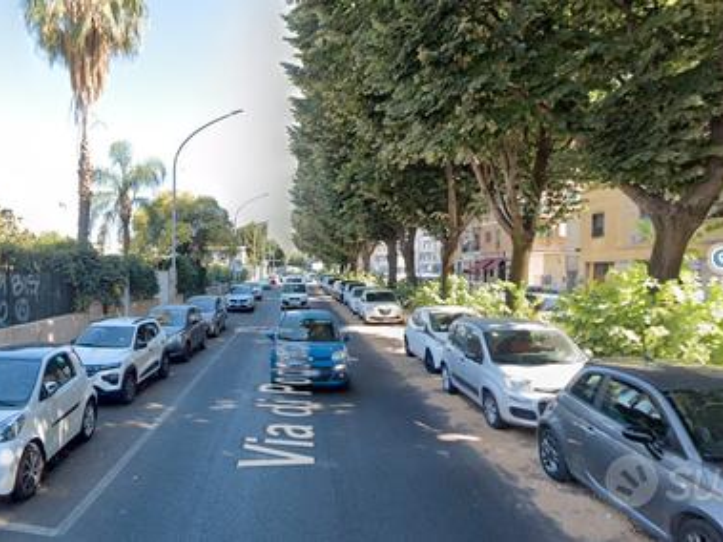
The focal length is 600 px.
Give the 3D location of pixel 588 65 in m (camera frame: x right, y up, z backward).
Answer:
(3.36, 3.07, -9.48)

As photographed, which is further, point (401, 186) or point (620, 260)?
point (620, 260)

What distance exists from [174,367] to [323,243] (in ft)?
140

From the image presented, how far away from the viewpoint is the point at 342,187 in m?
21.4

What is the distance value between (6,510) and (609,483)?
5479mm

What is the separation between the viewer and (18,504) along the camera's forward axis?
17.8ft

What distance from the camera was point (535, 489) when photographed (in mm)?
6506

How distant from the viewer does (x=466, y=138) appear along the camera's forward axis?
9.84 m

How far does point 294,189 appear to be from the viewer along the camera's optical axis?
40494mm

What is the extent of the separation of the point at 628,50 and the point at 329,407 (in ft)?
22.7

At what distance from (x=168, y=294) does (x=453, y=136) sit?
71.9ft

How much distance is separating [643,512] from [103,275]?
17905mm

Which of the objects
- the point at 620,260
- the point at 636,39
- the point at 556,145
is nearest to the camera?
the point at 636,39

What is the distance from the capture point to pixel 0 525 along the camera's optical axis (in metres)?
4.96

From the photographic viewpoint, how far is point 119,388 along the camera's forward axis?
953cm

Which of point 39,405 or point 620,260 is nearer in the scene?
point 39,405

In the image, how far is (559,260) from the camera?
2115 inches

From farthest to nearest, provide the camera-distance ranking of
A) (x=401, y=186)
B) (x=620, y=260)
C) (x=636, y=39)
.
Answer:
(x=620, y=260), (x=401, y=186), (x=636, y=39)

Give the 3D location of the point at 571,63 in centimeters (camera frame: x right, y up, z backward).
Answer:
(301, 300, -915)

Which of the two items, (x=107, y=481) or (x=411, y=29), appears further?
(x=411, y=29)

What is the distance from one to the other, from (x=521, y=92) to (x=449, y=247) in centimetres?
1613

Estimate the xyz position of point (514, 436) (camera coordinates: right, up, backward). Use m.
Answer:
(2.08, -2.29, -8.65)

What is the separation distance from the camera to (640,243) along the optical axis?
34.1 meters
